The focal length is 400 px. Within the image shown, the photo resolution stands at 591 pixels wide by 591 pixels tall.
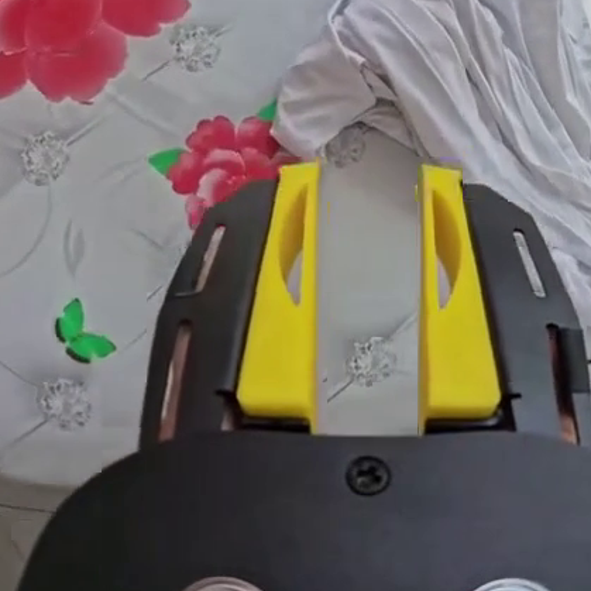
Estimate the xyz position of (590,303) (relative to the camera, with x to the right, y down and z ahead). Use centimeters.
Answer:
(21.2, 2.0, 24.2)

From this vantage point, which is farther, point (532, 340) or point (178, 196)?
point (178, 196)

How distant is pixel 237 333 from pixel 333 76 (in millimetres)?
158

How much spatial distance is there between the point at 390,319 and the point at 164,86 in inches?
6.71

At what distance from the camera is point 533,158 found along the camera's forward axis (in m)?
0.22

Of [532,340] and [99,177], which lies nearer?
[532,340]

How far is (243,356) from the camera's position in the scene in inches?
3.06

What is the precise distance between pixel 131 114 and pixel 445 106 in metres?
0.17

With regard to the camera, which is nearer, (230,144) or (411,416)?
(230,144)

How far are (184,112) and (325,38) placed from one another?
85 mm

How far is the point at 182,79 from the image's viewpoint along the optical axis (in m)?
0.18

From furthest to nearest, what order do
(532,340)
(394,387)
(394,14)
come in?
1. (394,387)
2. (394,14)
3. (532,340)

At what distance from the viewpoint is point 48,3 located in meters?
0.16

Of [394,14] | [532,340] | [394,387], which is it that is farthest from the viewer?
[394,387]

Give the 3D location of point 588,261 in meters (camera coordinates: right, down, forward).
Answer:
(0.212, -0.012, 0.239)

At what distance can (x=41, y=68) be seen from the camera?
16.5cm

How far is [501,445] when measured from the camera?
5.5cm

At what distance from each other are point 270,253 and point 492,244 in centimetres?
5.2

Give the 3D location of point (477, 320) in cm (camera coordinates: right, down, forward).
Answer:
(3.5, 0.6, 7.4)

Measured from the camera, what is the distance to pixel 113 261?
0.609 feet

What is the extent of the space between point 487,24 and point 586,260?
185 mm

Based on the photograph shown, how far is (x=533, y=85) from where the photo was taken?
0.681 ft

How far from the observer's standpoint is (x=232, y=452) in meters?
0.06
